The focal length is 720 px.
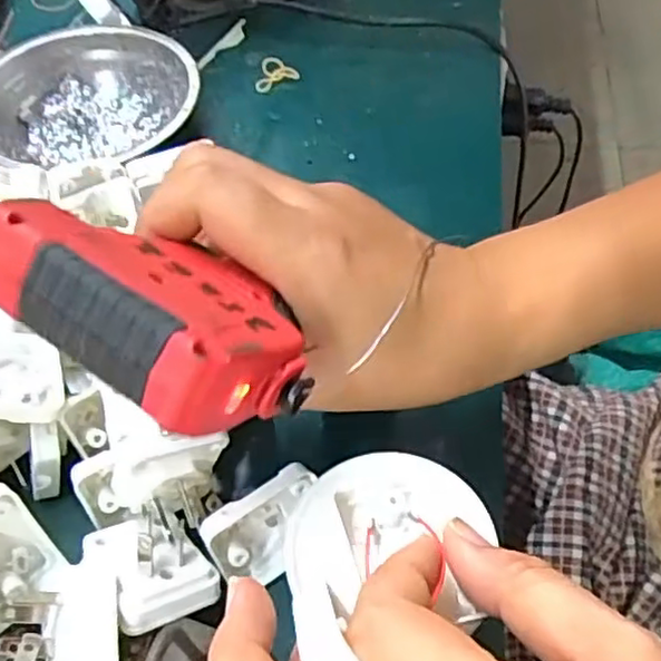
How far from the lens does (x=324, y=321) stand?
23.5 centimetres

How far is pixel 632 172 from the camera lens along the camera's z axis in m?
1.489

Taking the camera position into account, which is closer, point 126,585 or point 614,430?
point 126,585

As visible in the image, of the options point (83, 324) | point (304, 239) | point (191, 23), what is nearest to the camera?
point (83, 324)

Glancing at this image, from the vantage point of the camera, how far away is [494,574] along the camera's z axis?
18.5 centimetres

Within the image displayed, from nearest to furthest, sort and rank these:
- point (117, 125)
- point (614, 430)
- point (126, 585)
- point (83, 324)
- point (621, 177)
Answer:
point (83, 324) → point (126, 585) → point (614, 430) → point (117, 125) → point (621, 177)

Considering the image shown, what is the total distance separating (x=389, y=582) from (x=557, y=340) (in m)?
0.127

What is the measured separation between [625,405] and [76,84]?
37.3 cm

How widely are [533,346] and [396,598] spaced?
12.3 cm

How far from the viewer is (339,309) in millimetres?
232

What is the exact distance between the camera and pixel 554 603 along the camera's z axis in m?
0.175

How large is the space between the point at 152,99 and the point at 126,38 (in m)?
0.036

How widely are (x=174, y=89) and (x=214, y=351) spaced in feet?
0.989

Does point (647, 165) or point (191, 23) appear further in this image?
point (647, 165)

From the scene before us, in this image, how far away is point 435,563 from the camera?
190 mm

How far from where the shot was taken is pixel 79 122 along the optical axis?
1.388ft

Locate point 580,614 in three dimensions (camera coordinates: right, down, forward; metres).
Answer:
(0.060, 0.068, 0.171)

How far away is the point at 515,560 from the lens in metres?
0.187

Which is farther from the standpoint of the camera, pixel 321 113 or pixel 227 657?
pixel 321 113

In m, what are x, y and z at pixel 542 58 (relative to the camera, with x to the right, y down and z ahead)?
(0.516, -0.661, 1.792)

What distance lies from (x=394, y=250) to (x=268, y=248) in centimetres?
4.6

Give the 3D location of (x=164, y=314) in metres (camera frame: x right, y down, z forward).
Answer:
(-0.042, -0.004, 0.182)

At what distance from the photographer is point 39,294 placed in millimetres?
190
